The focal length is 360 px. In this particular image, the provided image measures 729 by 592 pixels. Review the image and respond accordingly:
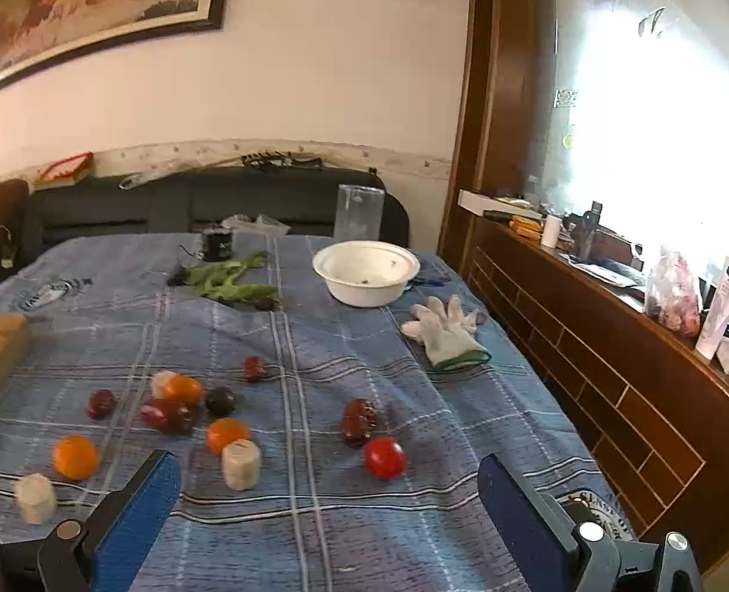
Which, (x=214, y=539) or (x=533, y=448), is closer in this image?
(x=214, y=539)

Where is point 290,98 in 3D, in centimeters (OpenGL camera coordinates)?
(-30.6, 90.8, -143.6)

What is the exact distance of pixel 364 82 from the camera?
57.25 inches

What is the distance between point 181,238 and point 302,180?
2.591ft

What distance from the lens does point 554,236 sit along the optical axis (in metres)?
0.784

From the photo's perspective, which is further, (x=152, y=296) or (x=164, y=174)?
(x=164, y=174)

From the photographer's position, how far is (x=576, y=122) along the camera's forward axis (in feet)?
2.919

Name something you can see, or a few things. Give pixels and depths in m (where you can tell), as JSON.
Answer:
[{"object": "white glove", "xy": [446, 332], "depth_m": 0.413}, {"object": "dark cup", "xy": [217, 242], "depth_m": 0.590}, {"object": "clear jar", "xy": [359, 212]}, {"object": "white bowl", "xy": [365, 271], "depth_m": 0.558}, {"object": "blue plaid cloth", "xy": [334, 560], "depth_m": 0.166}]

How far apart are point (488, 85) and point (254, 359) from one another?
1255 millimetres

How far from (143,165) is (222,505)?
1.725m

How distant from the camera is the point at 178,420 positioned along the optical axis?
0.232 meters

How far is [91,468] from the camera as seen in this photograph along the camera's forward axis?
176mm

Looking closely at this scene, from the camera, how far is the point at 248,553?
16.1 cm

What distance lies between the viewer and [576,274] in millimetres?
615

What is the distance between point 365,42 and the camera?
1372 millimetres

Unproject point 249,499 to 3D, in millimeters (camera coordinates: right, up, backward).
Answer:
(-73, -131, -197)

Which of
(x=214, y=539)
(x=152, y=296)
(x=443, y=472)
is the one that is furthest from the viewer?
(x=152, y=296)

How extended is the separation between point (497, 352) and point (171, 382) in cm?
36.6
